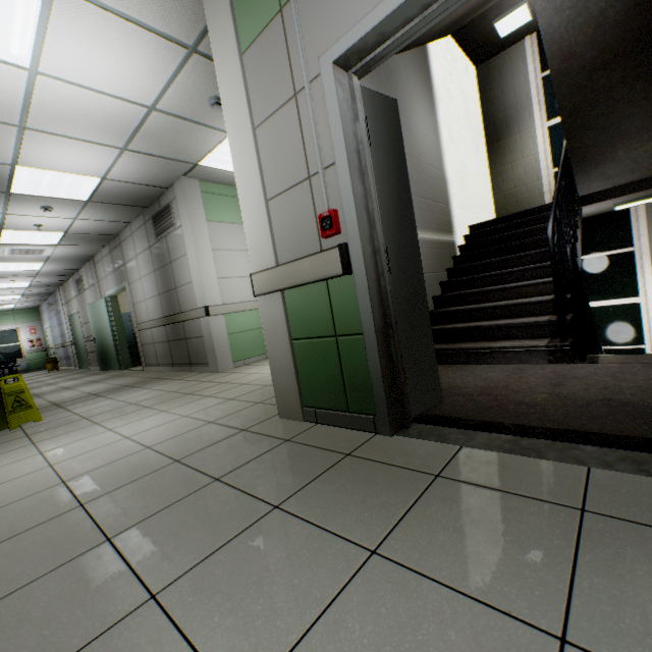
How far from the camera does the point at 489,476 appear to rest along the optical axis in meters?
1.35

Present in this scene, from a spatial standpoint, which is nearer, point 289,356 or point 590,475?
point 590,475

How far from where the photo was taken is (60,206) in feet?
18.6

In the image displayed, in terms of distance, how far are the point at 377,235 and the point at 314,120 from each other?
0.77m

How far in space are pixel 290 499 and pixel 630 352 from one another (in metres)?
7.28

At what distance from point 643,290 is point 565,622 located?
7.13 meters

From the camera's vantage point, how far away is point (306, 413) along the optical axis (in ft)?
7.78

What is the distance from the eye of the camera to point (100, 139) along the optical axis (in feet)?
13.1

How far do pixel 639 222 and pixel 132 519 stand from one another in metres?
7.76

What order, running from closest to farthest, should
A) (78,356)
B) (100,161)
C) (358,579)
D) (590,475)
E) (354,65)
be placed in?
(358,579), (590,475), (354,65), (100,161), (78,356)

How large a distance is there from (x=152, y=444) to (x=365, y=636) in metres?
2.18

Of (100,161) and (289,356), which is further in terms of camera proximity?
(100,161)

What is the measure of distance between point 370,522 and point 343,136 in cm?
186

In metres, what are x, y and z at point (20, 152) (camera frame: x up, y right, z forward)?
(2.13, -3.74, 4.00)

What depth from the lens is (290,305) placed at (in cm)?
232

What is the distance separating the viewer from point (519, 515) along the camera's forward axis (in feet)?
3.62

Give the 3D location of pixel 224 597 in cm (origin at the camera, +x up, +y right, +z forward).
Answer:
(-81, -30, 98)

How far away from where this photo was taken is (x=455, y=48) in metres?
5.91

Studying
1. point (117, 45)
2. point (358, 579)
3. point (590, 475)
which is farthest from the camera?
point (117, 45)

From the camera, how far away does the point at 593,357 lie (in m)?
2.77

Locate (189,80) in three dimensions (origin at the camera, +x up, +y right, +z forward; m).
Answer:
(2.49, -1.38, 3.31)

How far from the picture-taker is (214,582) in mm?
1041

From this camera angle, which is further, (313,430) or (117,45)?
(117,45)
